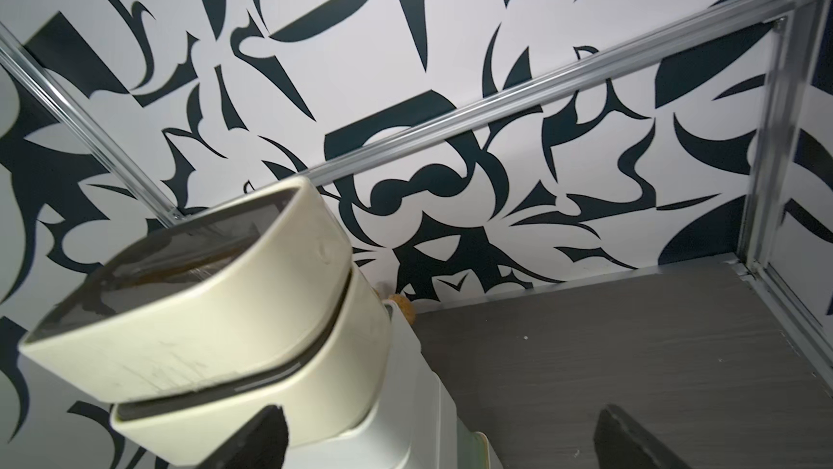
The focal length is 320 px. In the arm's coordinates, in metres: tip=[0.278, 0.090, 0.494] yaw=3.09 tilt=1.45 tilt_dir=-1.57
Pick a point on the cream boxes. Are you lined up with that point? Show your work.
Cream boxes: pixel (201, 334)
Where the gripper would land, going straight down: below the picture
Error right in the picture ~ -0.137 m
Error up in the picture ~ 0.064 m
Picture right, in the arm's axes = (cos(yaw), sin(yaw)) = (cos(3.09), sin(3.09)) = (-0.999, 0.052)
Picture up, in the arm's axes = (-sin(yaw), cos(yaw)) = (-0.052, -0.999)
Move = error right * picture right + error up * picture up = -0.137 * (-0.999, 0.052) + 0.064 * (-0.052, -0.999) = (0.134, -0.071) m
Target = tip + move = (0.278, 0.090) + (0.134, -0.071) = (0.412, 0.019) m
Length of the move = sqrt(0.134**2 + (-0.071)**2) = 0.152 m
Lined up (within 0.02 m)? 0.152 >= 0.02, so no
